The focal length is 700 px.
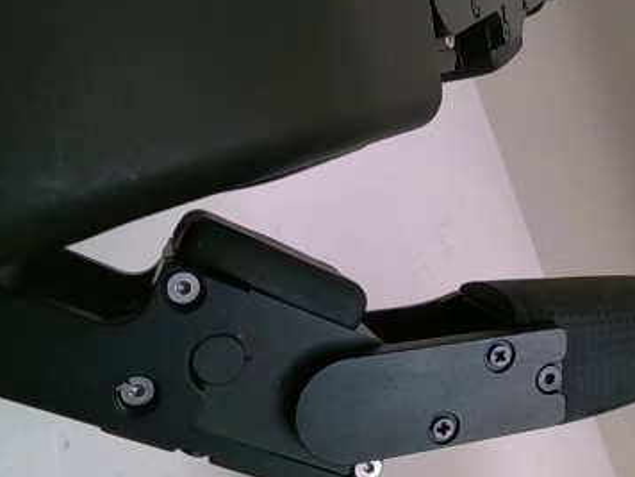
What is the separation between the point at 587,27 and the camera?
404 millimetres

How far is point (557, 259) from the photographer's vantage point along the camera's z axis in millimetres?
482

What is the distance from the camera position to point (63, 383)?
76 mm

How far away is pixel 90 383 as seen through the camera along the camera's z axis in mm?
76
